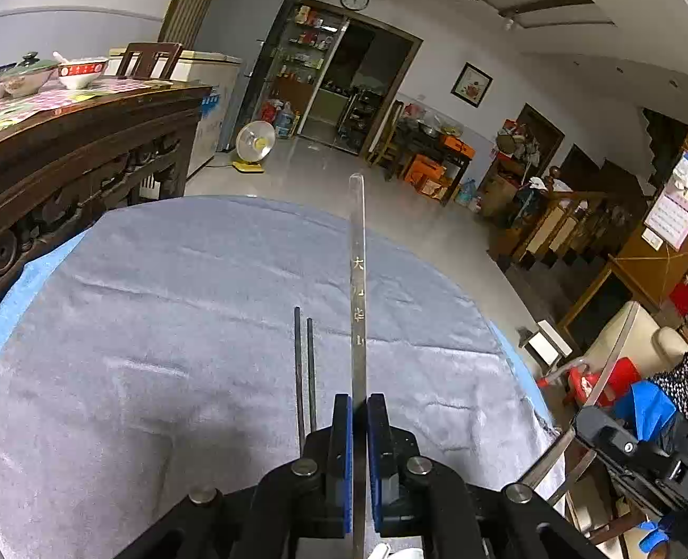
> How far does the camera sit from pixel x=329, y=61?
Roughly 3.577 m.
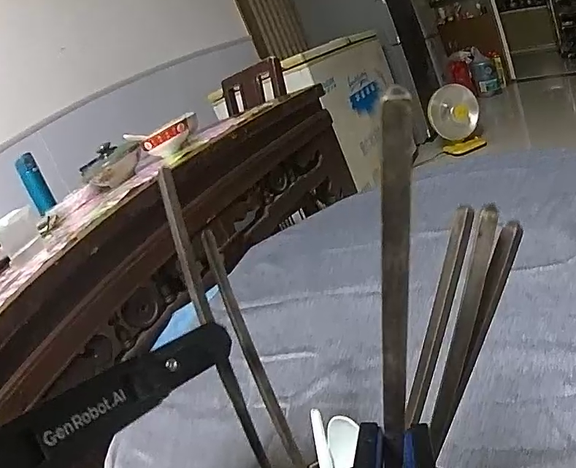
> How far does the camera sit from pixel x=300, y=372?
Roughly 0.433 m.
